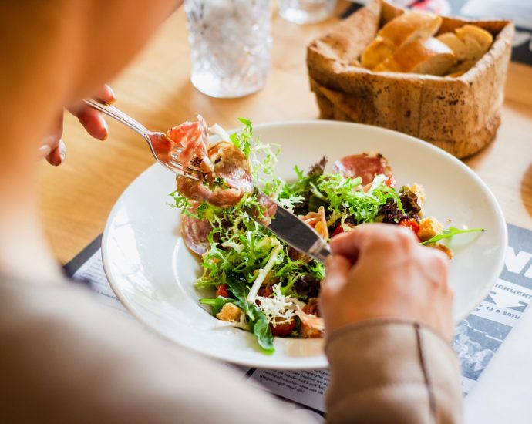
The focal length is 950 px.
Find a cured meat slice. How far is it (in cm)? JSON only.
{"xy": [227, 174], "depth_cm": 68.0}
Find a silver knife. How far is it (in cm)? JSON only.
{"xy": [291, 229], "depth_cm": 66.2}
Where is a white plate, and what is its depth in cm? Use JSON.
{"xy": [176, 269], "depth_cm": 69.9}
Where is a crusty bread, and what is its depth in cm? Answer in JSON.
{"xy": [399, 35], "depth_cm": 86.3}
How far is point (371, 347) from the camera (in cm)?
49.2
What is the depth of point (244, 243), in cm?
69.6
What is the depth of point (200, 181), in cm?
67.0
